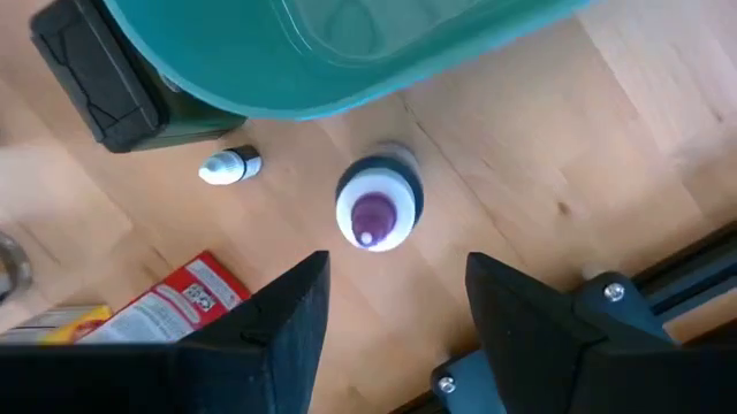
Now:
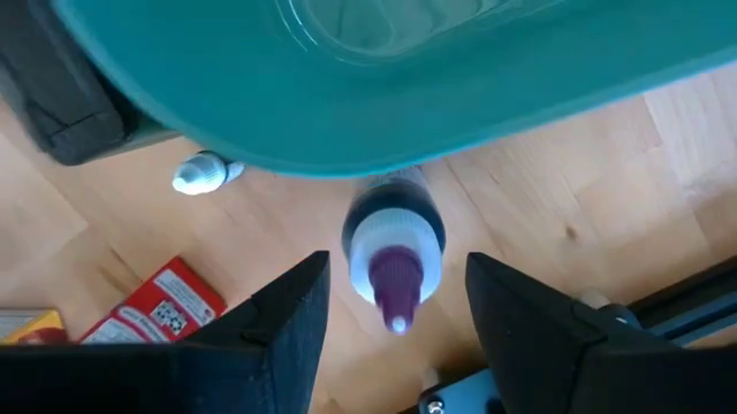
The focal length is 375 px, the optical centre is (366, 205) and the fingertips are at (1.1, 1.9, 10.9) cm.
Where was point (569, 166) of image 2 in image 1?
[554, 144]
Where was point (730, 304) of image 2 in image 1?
[730, 265]
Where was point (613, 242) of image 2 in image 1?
[605, 215]
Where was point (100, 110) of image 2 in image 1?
[141, 105]
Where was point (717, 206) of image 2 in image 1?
[705, 173]
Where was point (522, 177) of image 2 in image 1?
[512, 160]
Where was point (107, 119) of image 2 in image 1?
[146, 112]
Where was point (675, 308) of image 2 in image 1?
[673, 276]
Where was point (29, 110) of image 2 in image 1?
[90, 110]
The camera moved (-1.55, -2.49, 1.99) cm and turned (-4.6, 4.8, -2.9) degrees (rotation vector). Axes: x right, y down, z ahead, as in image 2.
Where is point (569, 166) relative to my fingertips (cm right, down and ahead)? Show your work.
Match in image 1: (554, 144)
Lens distortion: small
Without the rotation = (554, 144) rotated by (4.6, -4.8, 2.9) degrees = (522, 124)
Parallax in x = 522 - 569 = -47 px
Pixels from centre = 522 - 366 = 156 px
Depth = (focal length * move right - pixels from centre * move ahead) / parallax = (375 * (-1.55) - 156 * 1.99) / (-47) = (-581.25 - 310.44) / (-47) = -891.69 / (-47) = 19.0 cm
Right of the camera = (x - centre x) * depth / focal length = (569 - 366) * 19.0 / 375 = 10.3 cm
Down from the camera = (y - centre y) * depth / focal length = (166 - 205) * 19.0 / 375 = -2.0 cm
Offset = (right, down, depth) - fingertips = (10.3, -2.0, 19.0) - (1.1, 1.9, 10.9) = (9.2, -3.9, 8.1) cm
Between the fingers? no
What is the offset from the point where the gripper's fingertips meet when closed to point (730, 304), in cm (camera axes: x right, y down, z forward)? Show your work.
Match in image 1: (730, 265)
Lens distortion: small
Without the rotation = (730, 265) rotated by (4.6, -4.8, 2.9) degrees = (668, 247)
Parallax in x = 668 - 730 = -62 px
Pixels from centre = 668 - 366 = 302 px
Depth = (focal length * move right - pixels from centre * move ahead) / parallax = (375 * (-1.55) - 302 * 1.99) / (-62) = (-581.25 - 600.98) / (-62) = -1182.23 / (-62) = 19.1 cm
Right of the camera ~ 18.7 cm
Down from the camera ~ 5.0 cm
Offset = (right, down, depth) - fingertips = (18.7, 5.0, 19.1) - (1.1, 1.9, 10.9) = (17.6, 3.1, 8.2) cm
Between the fingers? no
